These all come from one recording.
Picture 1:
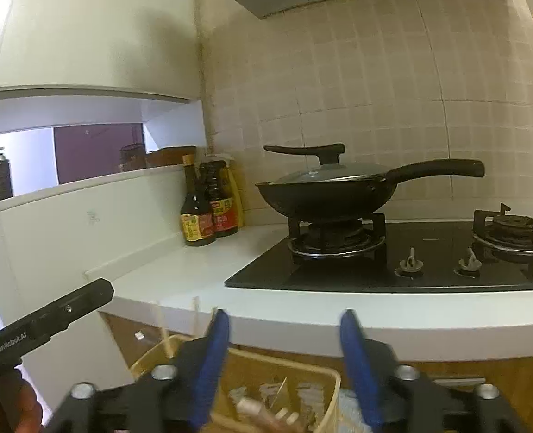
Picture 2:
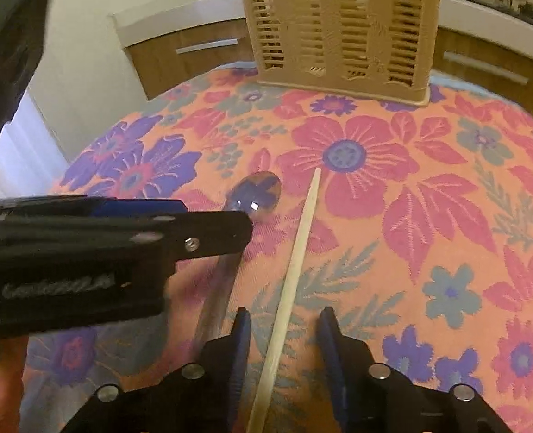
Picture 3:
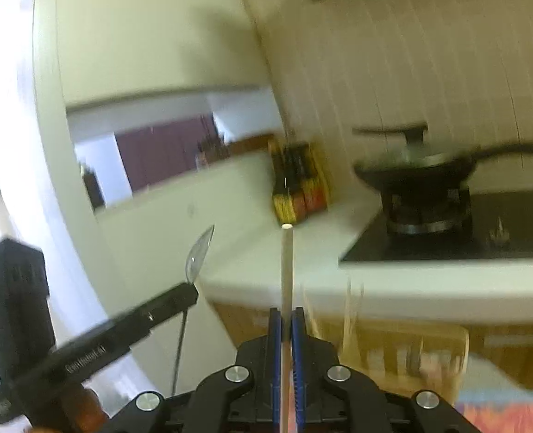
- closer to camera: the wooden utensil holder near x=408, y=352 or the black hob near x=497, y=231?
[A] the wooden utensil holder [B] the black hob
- A
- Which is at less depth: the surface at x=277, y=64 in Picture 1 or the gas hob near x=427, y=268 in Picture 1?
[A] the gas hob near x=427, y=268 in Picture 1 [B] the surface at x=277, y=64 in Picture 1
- A
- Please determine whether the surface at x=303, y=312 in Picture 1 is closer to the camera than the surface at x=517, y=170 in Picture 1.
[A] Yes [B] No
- A
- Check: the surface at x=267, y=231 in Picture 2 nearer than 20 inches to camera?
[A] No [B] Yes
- B
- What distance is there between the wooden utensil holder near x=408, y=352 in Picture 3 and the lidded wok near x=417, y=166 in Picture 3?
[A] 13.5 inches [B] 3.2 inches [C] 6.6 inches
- A
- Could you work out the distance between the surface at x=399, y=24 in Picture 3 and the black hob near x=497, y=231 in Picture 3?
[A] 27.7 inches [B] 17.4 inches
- A
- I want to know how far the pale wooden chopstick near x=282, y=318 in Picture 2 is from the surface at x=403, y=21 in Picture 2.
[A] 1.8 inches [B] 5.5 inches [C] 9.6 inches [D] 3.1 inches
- C
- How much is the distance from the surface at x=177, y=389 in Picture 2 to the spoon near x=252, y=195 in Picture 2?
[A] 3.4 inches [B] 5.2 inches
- B
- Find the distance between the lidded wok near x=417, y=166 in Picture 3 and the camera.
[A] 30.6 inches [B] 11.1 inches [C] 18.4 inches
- C
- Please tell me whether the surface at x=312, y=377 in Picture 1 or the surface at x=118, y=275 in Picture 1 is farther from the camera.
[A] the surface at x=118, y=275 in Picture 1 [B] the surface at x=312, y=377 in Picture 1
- A
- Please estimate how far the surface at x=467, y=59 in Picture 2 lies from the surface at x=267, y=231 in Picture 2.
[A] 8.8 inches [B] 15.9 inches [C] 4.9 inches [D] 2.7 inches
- B
